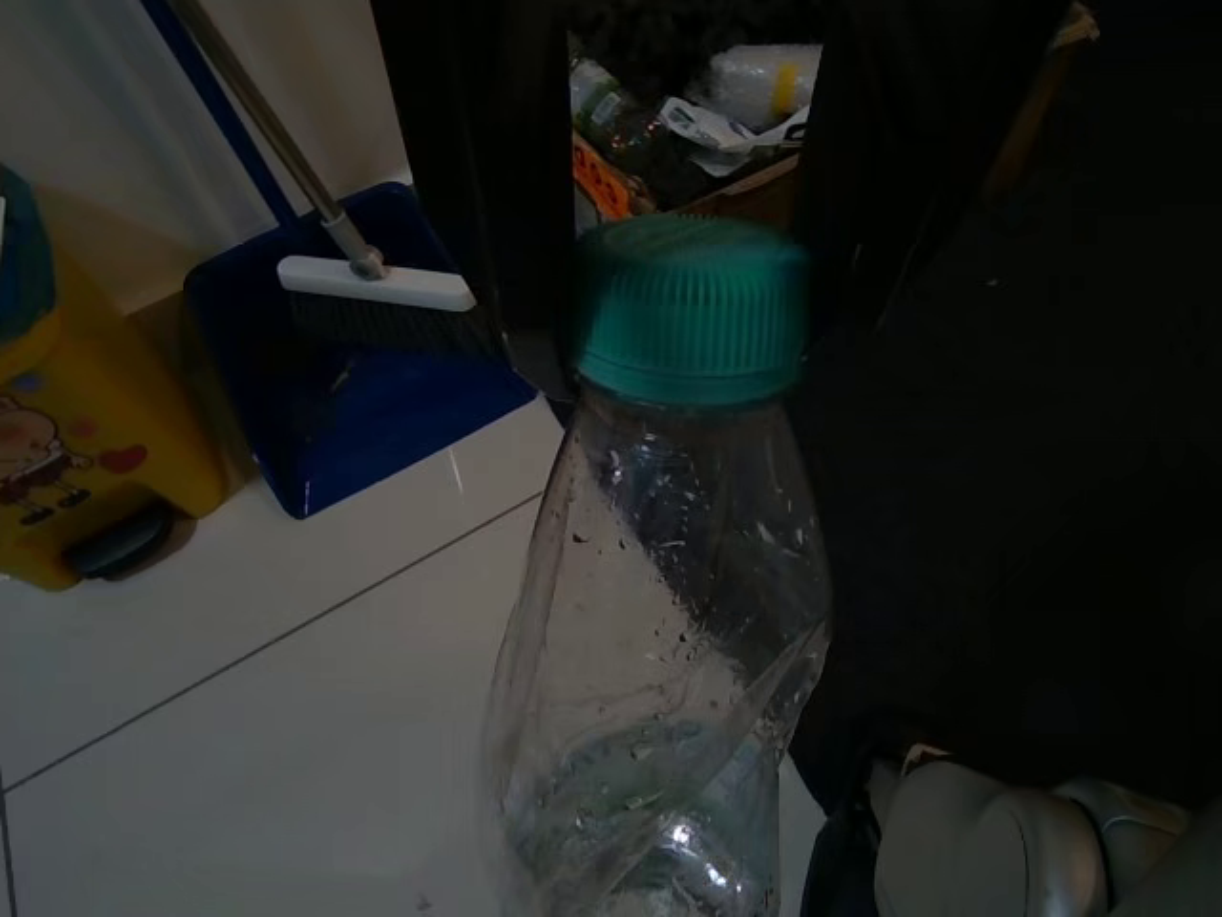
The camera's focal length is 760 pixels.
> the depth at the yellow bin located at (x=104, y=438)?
590 millimeters
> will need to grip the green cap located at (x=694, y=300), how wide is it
26 millimeters
